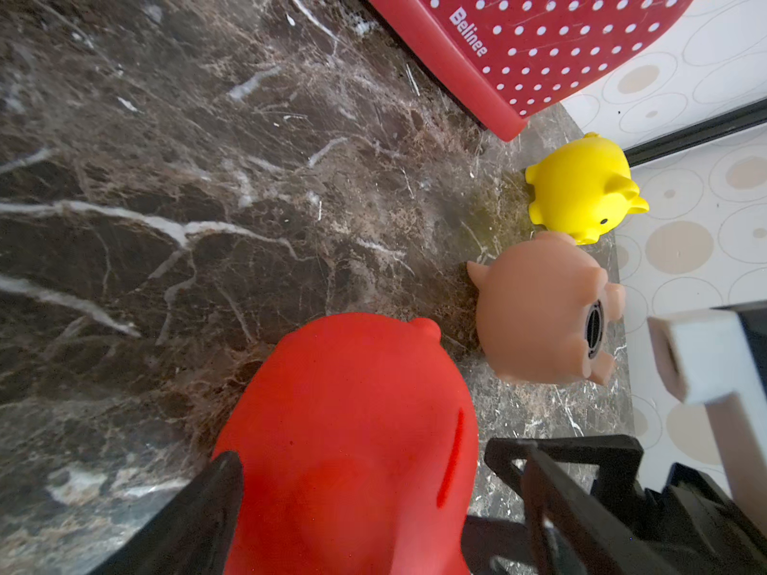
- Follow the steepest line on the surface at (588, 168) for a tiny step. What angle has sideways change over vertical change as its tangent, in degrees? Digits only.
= 22
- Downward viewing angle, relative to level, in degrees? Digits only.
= 48
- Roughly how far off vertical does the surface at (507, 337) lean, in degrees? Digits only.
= 1
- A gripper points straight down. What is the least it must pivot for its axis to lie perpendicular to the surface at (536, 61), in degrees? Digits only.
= 89
